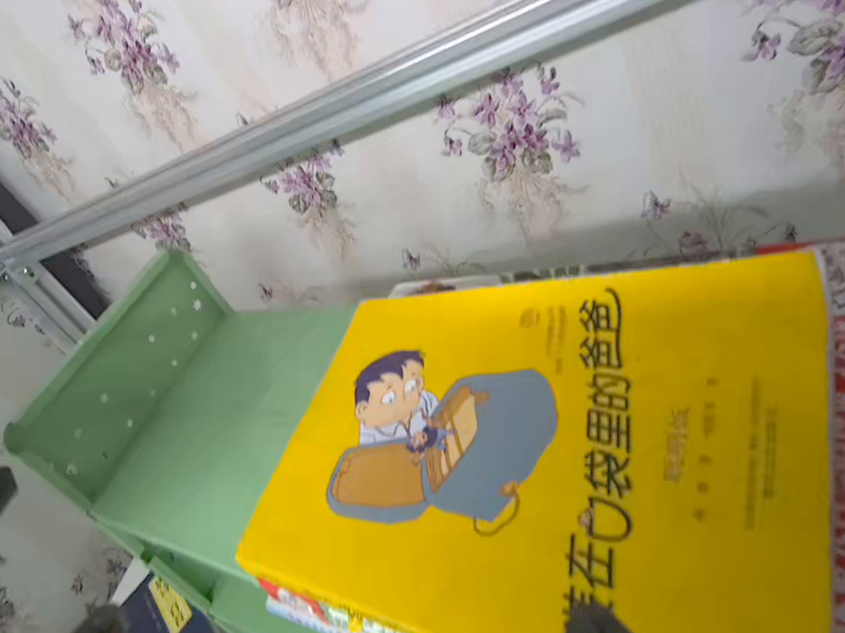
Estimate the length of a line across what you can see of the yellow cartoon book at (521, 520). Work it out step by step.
Real size ~ 21.1 cm
Endpoints: (251, 520), (829, 520)
Size in the image = 829 - 251 = 578 px
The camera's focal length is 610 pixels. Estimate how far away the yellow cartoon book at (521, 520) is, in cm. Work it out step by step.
Distance from the camera = focal length * real size / size in the image = 610 * 21.1 / 578 = 22.3 cm
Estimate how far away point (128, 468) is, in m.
0.47
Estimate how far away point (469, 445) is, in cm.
24.4
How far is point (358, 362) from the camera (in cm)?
31.7
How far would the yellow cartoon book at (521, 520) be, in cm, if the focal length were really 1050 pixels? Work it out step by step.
Distance from the camera = focal length * real size / size in the image = 1050 * 21.1 / 578 = 38.3 cm
